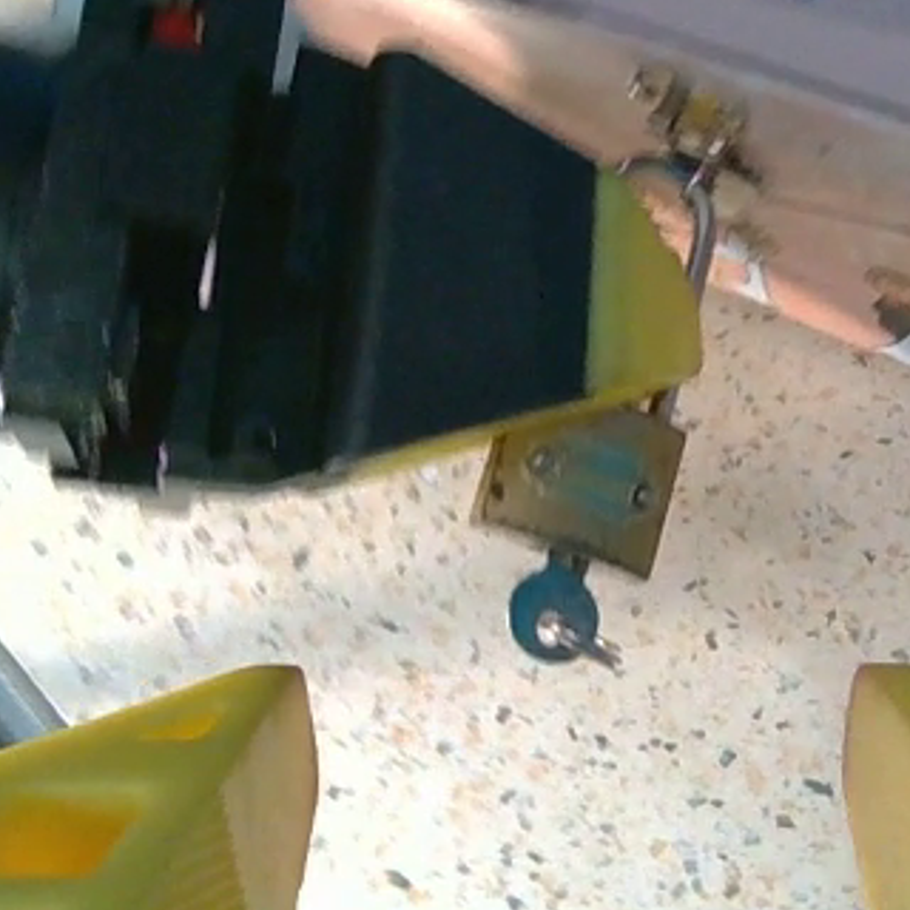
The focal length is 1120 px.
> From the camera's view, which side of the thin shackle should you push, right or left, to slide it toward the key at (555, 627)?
Right.
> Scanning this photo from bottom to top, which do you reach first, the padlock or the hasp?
The padlock.
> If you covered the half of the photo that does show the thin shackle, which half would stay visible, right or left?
Left.
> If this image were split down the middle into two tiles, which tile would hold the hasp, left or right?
Right.
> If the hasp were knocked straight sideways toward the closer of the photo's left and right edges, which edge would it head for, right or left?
Right.
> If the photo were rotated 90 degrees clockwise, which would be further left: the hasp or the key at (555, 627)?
The key.
